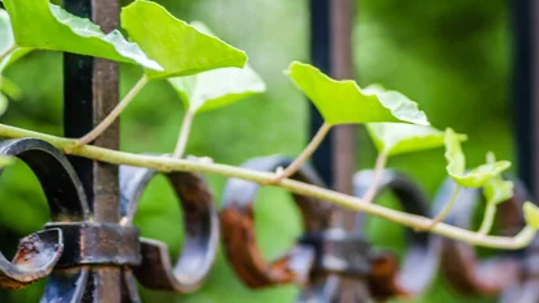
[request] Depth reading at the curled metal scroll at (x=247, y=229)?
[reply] 62.7 cm.
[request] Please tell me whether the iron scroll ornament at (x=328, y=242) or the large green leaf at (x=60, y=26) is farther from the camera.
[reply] The iron scroll ornament.
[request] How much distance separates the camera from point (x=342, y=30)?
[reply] 70.0 cm.
